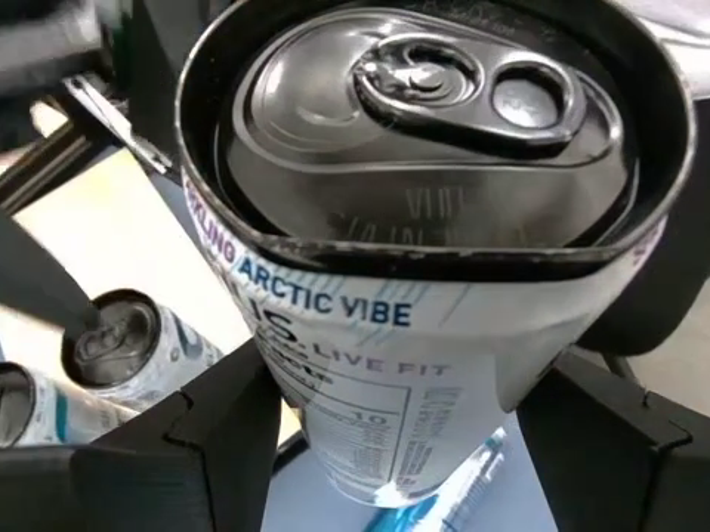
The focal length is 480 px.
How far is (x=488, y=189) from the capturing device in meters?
0.061

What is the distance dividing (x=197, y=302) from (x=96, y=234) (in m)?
0.150

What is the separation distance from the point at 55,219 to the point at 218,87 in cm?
52.7

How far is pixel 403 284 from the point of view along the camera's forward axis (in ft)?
0.177

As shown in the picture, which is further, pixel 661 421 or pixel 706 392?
pixel 706 392

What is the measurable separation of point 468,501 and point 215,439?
347 mm

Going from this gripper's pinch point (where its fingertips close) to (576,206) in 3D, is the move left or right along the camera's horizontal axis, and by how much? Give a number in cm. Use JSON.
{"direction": "right", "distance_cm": 1.8}

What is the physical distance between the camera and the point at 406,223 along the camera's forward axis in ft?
0.198

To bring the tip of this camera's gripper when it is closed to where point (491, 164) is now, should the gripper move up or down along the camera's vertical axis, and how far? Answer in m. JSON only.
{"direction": "up", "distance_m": 0.033}

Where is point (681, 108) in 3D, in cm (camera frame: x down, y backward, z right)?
(-2.0, -6.1, 4.1)

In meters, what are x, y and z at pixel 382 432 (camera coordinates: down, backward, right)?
(0.029, -0.083, 0.005)

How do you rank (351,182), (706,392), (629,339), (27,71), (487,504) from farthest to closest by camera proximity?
(706,392), (629,339), (487,504), (27,71), (351,182)

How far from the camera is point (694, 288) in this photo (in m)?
0.607

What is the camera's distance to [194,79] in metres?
0.068

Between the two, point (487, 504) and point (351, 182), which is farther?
point (487, 504)

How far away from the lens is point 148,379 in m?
0.246

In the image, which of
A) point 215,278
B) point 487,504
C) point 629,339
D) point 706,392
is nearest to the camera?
point 487,504

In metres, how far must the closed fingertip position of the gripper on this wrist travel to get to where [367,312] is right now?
0.054

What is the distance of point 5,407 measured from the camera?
0.712 feet

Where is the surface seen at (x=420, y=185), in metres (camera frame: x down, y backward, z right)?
(-0.010, -0.062, 0.008)

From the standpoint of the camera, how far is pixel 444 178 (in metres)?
0.062

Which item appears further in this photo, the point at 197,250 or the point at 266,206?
the point at 197,250

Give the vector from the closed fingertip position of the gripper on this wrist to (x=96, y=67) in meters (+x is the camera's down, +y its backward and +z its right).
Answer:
(-0.085, -0.046, -0.094)

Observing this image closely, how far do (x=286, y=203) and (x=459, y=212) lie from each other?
23mm

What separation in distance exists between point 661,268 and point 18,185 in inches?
30.21

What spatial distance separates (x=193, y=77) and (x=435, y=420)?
6.5 centimetres

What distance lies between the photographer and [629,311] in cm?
59.7
